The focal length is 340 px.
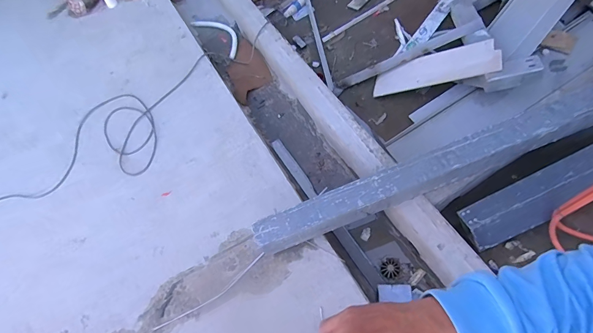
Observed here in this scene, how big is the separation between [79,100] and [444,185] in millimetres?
2048

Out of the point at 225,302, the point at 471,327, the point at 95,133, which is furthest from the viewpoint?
the point at 95,133

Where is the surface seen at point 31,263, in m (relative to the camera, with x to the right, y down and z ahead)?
(-1.279, 0.469, 1.653)

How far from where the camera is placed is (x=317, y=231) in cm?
128.0

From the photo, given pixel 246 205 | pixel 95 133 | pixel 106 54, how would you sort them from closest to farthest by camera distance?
pixel 246 205, pixel 95 133, pixel 106 54

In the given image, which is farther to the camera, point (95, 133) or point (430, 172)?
point (95, 133)

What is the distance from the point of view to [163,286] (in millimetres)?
1484

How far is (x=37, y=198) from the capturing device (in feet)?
5.884

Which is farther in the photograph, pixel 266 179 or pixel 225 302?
pixel 266 179

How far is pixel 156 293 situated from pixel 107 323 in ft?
0.799

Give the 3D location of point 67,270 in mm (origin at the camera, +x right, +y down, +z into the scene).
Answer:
(-1069, 484, 1596)

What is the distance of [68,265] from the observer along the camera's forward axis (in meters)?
1.602

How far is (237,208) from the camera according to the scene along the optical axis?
158.5 centimetres

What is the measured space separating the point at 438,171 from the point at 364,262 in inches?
21.65

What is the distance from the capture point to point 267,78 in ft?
6.640

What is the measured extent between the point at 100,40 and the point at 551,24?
8.170 ft

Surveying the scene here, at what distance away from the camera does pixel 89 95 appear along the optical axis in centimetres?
203.7

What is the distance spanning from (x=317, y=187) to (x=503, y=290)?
1.447m

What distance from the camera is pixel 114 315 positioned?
1485 millimetres

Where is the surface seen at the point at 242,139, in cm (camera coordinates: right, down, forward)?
(-27.0, -13.6, 170.7)

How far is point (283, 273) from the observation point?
4.595ft

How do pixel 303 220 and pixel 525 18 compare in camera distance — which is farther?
pixel 525 18

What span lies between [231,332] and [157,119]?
114.7 cm
